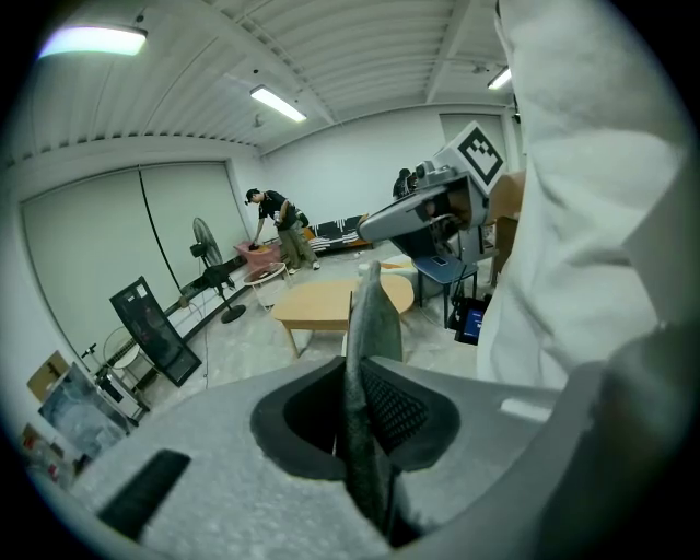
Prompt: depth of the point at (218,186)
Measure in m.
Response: 2.49 m.

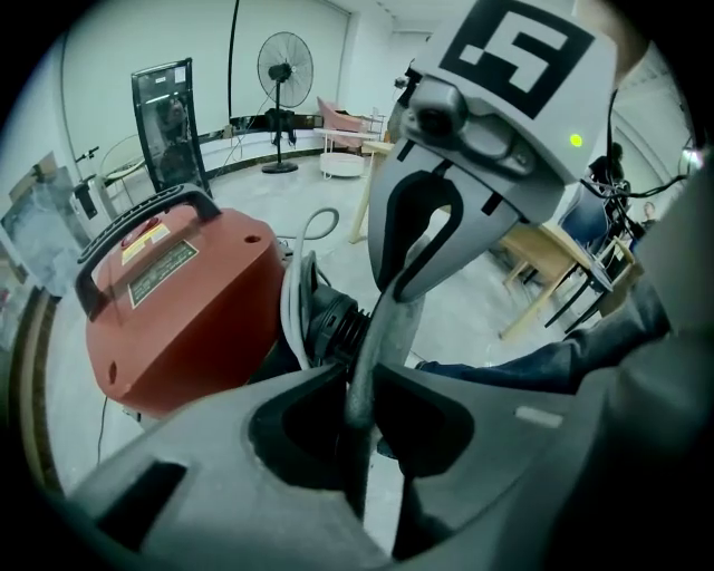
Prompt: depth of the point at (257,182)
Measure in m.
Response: 1.30 m.

